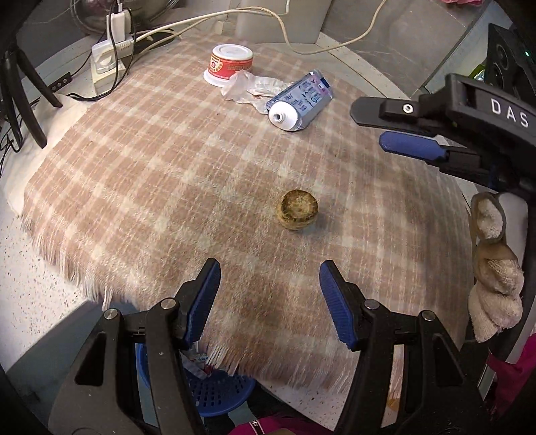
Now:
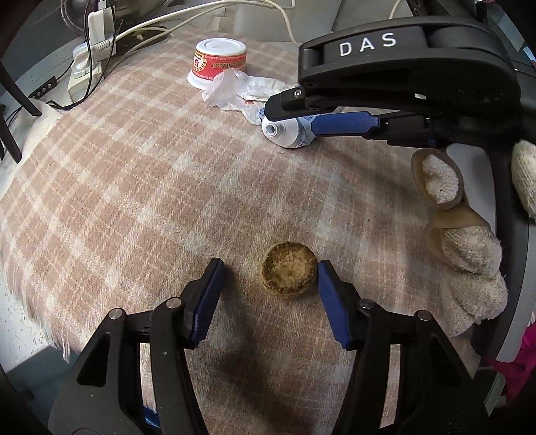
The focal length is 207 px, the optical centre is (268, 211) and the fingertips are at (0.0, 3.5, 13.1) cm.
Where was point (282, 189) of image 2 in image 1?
[287, 159]
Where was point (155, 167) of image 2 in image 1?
[191, 143]
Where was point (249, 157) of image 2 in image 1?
[261, 136]
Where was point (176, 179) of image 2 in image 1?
[208, 151]
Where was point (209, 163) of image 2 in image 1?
[232, 140]
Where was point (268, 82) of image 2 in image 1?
[270, 81]
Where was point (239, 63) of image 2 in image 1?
[247, 65]
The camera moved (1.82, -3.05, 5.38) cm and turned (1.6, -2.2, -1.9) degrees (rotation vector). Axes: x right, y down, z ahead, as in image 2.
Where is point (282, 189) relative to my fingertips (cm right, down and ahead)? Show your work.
Match in image 1: (287, 159)
Lens distortion: too large to triangulate
Estimated depth ≈ 15.4 cm
Right of the camera = (x − centre x) × depth / focal length = (282 − 268) × 15.4 / 207 = 1.0 cm
Down from the camera = (y − centre y) × depth / focal length = (189 − 211) × 15.4 / 207 = -1.6 cm
From the fingertips = (right, down, depth) − fingertips = (1.0, -1.6, 15.4) − (0.0, 3.5, 13.1) = (1.0, -5.1, 2.3) cm
Would closing now pinch that exact spot? no
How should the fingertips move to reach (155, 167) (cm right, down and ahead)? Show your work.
Match in image 1: (191, 143)
Lens distortion: too large to triangulate
Estimated depth ≈ 13.5 cm
Right of the camera ≈ -8.4 cm
Down from the camera ≈ -3.3 cm
From the fingertips = (right, down, depth) − fingertips = (-8.4, -3.3, 13.5) − (0.0, 3.5, 13.1) = (-8.4, -6.8, 0.4) cm
Would closing now pinch that exact spot? no
